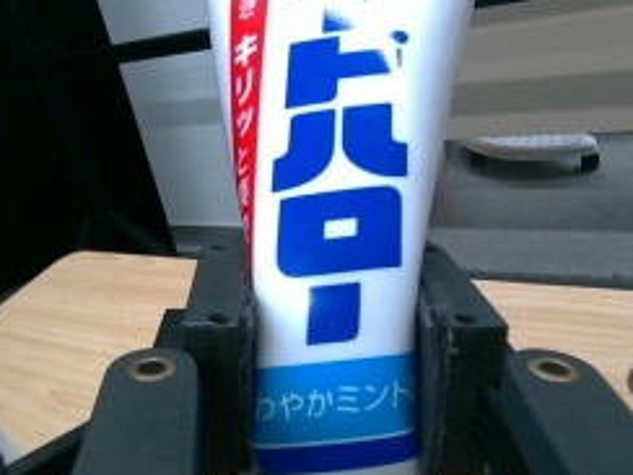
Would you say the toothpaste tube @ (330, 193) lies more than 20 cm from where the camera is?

no

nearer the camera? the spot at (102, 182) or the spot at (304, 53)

the spot at (304, 53)

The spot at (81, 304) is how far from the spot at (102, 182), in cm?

around 107.2 cm

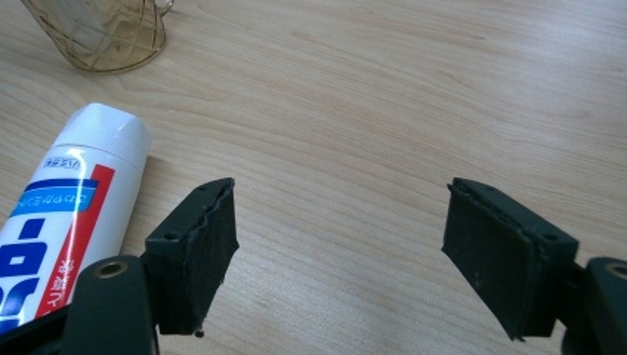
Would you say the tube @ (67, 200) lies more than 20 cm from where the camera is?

no

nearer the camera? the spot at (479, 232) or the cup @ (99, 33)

the spot at (479, 232)

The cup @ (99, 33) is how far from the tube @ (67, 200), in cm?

around 13.2 cm

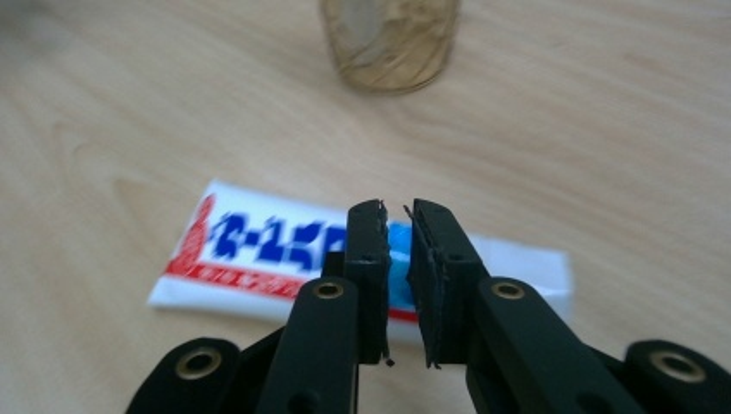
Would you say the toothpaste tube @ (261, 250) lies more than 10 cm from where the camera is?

yes

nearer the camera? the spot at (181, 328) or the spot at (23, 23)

the spot at (181, 328)

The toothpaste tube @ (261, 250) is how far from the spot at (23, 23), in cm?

around 29.9 cm

